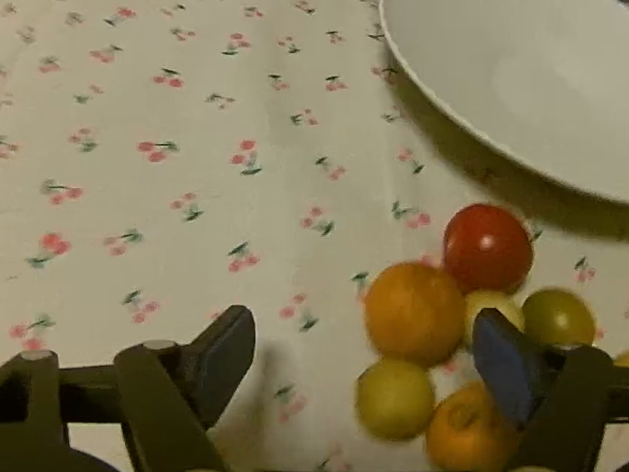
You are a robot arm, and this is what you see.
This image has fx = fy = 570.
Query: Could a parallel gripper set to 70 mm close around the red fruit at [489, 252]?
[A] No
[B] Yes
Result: B
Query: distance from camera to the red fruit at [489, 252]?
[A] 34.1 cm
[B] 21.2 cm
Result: B
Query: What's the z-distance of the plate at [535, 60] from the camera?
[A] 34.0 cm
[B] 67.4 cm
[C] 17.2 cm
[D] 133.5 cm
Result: A
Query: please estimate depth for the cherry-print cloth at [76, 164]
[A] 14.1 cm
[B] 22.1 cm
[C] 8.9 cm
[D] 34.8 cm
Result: B
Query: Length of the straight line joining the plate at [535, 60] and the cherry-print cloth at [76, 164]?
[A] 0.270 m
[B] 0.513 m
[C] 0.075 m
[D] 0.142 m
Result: A
